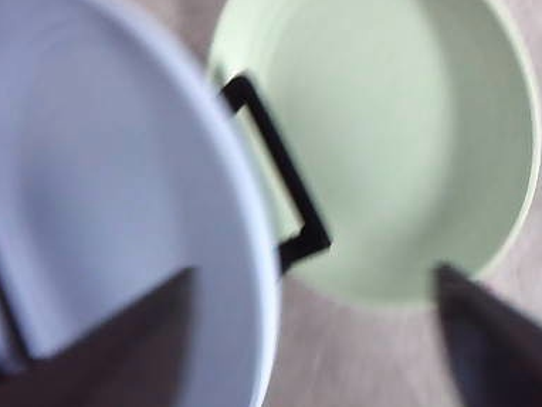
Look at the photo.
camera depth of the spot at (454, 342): 11.8 cm
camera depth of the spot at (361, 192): 35.6 cm
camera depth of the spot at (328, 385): 40.3 cm
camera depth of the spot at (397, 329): 43.4 cm
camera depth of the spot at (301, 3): 33.8 cm
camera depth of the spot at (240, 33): 35.5 cm
